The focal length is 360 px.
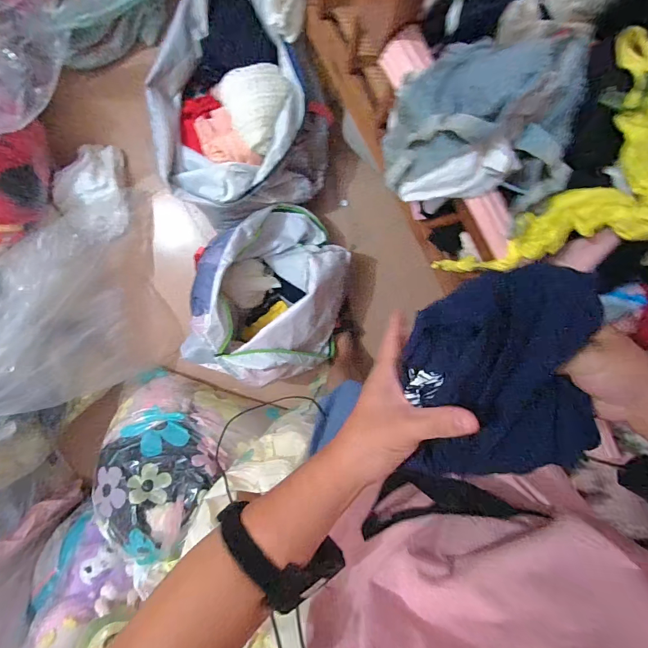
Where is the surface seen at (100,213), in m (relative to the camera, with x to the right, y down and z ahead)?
(-0.711, -0.352, 1.108)

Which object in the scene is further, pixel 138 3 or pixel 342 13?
pixel 138 3

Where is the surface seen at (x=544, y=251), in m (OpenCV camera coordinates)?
(0.305, -0.102, 0.501)

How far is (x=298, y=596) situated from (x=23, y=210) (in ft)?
4.015

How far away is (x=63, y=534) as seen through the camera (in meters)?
1.188

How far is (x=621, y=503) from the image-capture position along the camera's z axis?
0.352 metres

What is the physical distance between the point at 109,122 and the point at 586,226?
4.702ft

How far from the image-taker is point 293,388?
1.225 meters

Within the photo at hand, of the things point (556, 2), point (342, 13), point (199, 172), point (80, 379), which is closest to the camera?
point (556, 2)

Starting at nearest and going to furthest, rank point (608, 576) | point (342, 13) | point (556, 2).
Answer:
point (608, 576)
point (556, 2)
point (342, 13)

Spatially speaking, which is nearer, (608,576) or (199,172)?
(608,576)

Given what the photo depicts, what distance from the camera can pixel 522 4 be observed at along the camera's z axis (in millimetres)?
504

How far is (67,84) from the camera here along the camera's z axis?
1.093 meters

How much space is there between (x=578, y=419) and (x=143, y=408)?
1101 mm

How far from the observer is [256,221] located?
99.8 cm

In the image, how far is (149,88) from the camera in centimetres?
87.8

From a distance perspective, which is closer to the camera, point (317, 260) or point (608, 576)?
point (608, 576)

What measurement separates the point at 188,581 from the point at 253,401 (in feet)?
3.113

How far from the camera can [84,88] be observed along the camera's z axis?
1123 mm

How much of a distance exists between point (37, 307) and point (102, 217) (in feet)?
1.121

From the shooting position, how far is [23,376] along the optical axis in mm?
948

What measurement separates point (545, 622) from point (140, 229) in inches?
52.28

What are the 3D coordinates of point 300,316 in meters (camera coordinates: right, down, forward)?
(-0.068, -0.021, 0.982)
